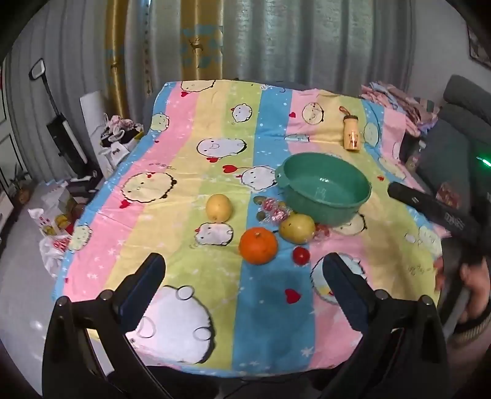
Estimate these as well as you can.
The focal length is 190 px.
Input: To land on the empty green bowl at x=325, y=189, should the small red tomato at x=301, y=255 move up or down on screen?
Output: up
Input: Is the width of the yellow-green pear under 100 mm? Answer yes or no.
Output: yes
Input: Does the small red tomato at x=301, y=255 have to move farther from or closer to the camera to get to the small beige bottle?
Output: farther
Input: Given the location of the small red tomato at x=301, y=255, what camera-frame translation (left/right, up/down, forward/back) would bring the yellow-green pear at x=297, y=229 to it? Report lengths in millimeters.
Output: right by 4 mm, down by 40 mm, back by 16 mm
Input: Which way, up or down in the image, would the small beige bottle have to slide to end up at the yellow-green pear?
Output: down
Input: Horizontal centring check: should the small beige bottle move left or right, with the camera held still?
Output: left
